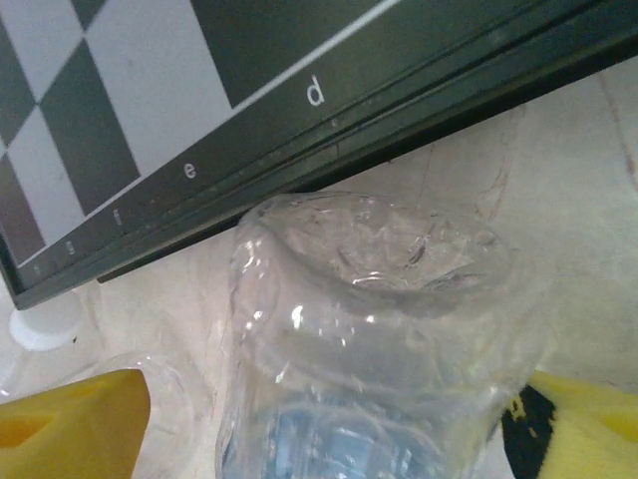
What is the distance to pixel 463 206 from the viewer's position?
0.10 metres

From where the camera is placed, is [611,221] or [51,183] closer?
[611,221]

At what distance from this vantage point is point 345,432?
8.8cm

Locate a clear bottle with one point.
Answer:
(379, 329)

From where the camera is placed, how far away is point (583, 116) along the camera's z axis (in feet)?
0.26

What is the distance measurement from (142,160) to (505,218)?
94mm

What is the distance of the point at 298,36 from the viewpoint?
0.07m

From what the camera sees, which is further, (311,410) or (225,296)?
(225,296)

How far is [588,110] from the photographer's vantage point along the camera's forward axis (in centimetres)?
8.0

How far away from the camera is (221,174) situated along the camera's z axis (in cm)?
8.8

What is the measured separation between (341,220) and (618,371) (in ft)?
0.25

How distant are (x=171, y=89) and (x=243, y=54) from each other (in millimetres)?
24

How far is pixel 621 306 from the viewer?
86 millimetres

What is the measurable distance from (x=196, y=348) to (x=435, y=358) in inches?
5.19

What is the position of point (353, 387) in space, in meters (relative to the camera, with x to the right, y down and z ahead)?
(0.009, 0.034, 0.090)

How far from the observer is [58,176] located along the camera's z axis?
133mm

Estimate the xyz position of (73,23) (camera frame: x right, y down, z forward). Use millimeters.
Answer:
(-65, -59, 105)

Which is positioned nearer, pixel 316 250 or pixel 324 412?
pixel 324 412
